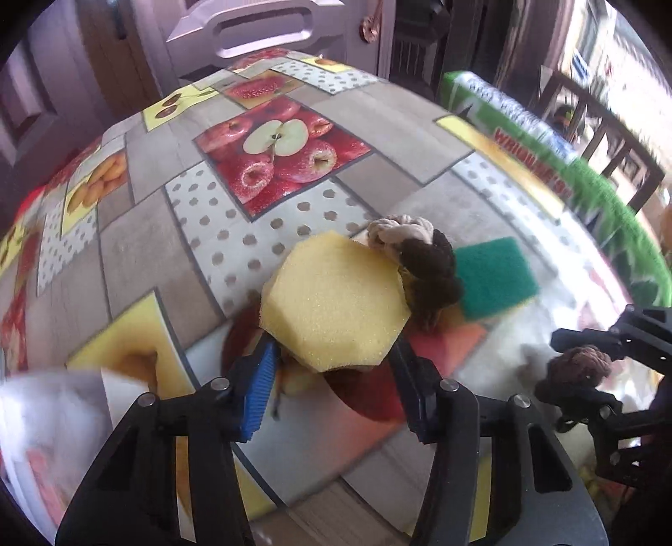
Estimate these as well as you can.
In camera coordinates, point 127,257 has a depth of 6 inches.
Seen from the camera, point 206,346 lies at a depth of 5 inches.
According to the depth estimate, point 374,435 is 4 inches from the camera.
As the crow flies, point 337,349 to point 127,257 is 7 inches.
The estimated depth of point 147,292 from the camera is 6 inches.
